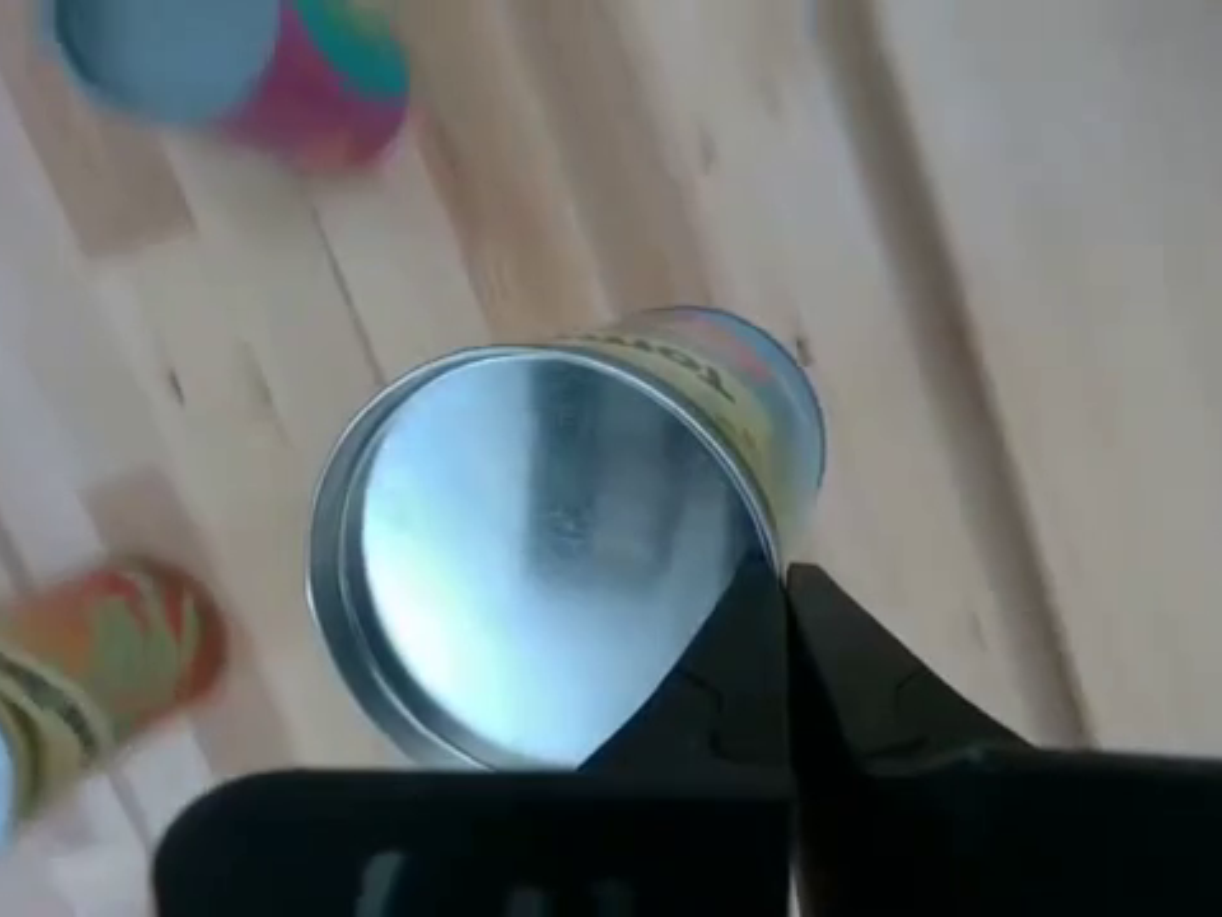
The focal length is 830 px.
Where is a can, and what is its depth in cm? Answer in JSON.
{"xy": [276, 75], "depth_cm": 21.2}
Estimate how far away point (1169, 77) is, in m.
0.265
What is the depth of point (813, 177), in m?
0.280
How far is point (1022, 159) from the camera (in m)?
0.274
